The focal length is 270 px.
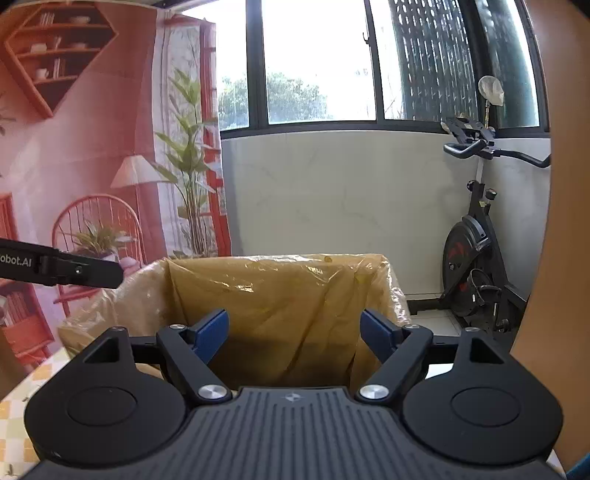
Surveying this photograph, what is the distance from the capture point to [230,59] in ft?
4.785

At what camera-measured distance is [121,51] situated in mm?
753

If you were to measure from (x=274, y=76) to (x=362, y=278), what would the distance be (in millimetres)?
1604

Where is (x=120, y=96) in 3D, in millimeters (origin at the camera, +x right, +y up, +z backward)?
(-696, 595, -821)

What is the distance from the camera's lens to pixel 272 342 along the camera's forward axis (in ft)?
1.078

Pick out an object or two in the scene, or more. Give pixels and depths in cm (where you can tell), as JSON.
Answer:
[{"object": "checkered tablecloth", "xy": [15, 399]}, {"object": "red printed backdrop", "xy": [73, 166], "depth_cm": 73.4}, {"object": "exercise bike", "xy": [476, 258], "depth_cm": 100.2}]

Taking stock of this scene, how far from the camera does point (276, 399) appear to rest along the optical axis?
54 mm

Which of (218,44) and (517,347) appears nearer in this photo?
(517,347)

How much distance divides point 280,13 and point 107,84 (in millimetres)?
1224

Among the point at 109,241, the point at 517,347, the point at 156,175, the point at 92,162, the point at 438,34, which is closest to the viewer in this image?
the point at 517,347

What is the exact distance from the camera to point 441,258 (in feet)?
4.858

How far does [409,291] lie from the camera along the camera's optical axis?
1580 mm

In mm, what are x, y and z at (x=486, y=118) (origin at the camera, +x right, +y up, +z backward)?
(1128, 742, -1198)

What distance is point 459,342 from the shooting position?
0.075 m

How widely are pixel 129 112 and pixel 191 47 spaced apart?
1.607 ft

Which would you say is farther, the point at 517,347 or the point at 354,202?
the point at 354,202

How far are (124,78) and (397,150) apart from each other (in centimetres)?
138.0

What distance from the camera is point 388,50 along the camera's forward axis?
1.324 m
